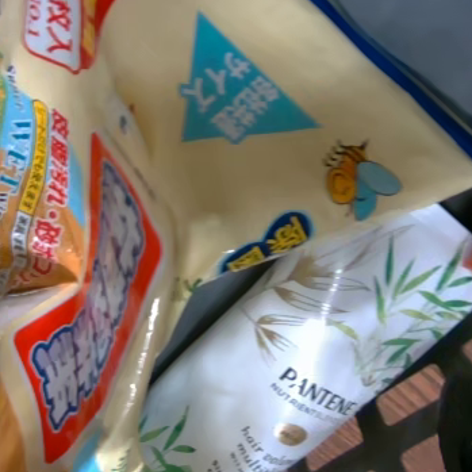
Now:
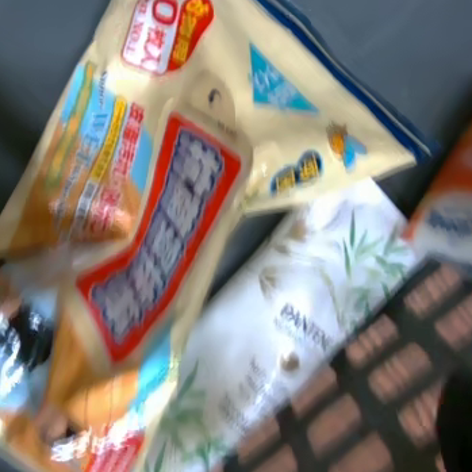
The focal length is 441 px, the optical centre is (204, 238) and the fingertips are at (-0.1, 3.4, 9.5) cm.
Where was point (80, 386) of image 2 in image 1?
out of view
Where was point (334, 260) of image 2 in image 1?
[360, 306]
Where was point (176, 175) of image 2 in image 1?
[107, 225]
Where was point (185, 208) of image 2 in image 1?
[114, 281]
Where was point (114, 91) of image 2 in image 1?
[28, 92]
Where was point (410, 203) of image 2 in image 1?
out of view
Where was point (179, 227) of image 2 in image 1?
[109, 302]
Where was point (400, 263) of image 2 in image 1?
[463, 300]
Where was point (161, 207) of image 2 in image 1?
[98, 261]
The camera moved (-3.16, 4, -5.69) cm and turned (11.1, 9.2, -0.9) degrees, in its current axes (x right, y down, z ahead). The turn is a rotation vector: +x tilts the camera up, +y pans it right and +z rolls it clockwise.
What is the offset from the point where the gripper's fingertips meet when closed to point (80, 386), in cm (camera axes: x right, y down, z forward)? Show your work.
Match in image 1: out of view, so can't triangulate
Depth by eye ≈ 16.1 cm
Right of the camera = (x - centre x) * depth / focal length = (80 - 204) * 16.1 / 441 = -4.5 cm
Down from the camera = (y - centre y) * depth / focal length = (386 - 238) * 16.1 / 441 = 5.4 cm
Offset = (right, down, depth) - fingertips = (-4.5, 5.4, 16.1) - (-0.1, 3.4, 9.5) = (-4.4, 2.0, 6.6) cm
Between the fingers? no
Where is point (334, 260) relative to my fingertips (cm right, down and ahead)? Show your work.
Match in image 1: (360, 306)
Lens distortion: small
Without the rotation = (360, 306) rotated by (-11.1, -9.2, 0.9) degrees = (288, 394)
Shift in y = 394 - 260 = 134 px
Pixels from centre = 394 - 238 = 156 px
Depth = (focal length * move down - pixels from centre * move ahead) / shift = (441 * 4 - 156 * (-5.69)) / 134 = (1764 - (-887.64)) / 134 = 2651.64 / 134 = 19.8 cm
Right of the camera = (x - centre x) * depth / focal length = (334 - 204) * 19.8 / 441 = 5.8 cm
Down from the camera = (y - centre y) * depth / focal length = (260 - 238) * 19.8 / 441 = 1.0 cm
Offset = (right, down, depth) - fingertips = (5.8, 1.0, 19.8) - (-0.1, 3.4, 9.5) = (5.9, -2.4, 10.3) cm
Between the fingers? no
